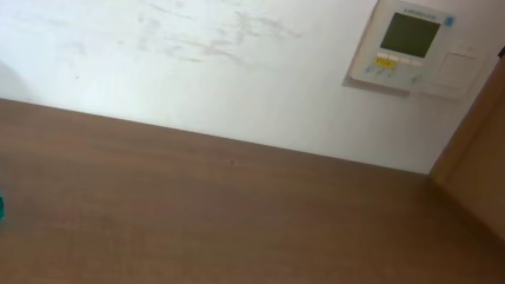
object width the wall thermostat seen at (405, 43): 0.131 m
